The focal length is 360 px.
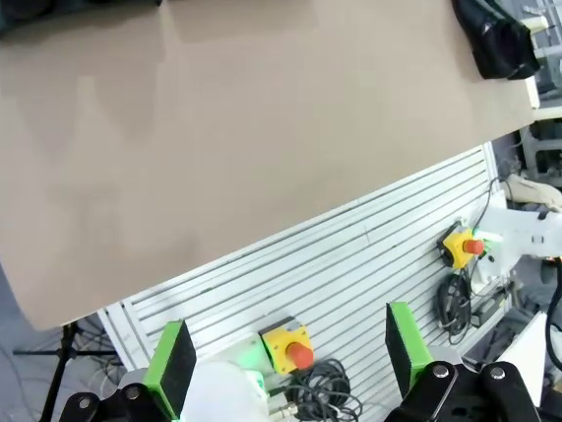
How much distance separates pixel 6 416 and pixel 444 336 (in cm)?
170.6

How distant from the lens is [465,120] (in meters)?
0.655

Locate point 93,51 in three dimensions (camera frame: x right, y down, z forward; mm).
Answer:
(-231, -198, 369)

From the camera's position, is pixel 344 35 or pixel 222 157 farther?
pixel 344 35

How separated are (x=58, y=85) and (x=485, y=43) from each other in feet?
2.581

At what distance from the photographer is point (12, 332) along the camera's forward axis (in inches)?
40.61

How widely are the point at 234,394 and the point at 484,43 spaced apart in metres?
0.839

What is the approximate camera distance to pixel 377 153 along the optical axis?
55.4 cm

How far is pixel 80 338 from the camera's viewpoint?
106.8 centimetres

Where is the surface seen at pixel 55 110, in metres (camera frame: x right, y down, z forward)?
(-0.269, -0.121, 0.356)

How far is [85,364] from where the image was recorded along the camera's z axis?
3.683 feet

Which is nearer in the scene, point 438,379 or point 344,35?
point 438,379

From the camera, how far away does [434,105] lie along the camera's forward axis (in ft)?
2.008

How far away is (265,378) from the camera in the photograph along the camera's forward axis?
62.1 centimetres

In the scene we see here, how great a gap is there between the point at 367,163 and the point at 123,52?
38.9cm

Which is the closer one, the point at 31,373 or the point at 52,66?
the point at 52,66

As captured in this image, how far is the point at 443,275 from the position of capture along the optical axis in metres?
0.839

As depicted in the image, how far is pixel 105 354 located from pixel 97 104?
984 mm

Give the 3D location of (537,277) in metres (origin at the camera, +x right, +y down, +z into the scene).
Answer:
(2.246, 0.566, 2.513)

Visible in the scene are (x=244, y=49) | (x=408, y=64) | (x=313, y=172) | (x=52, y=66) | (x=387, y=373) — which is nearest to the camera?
(x=52, y=66)

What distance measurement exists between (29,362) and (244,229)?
1246 millimetres

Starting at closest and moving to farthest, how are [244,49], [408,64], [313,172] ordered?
[244,49]
[313,172]
[408,64]

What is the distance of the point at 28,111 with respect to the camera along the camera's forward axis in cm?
34.0
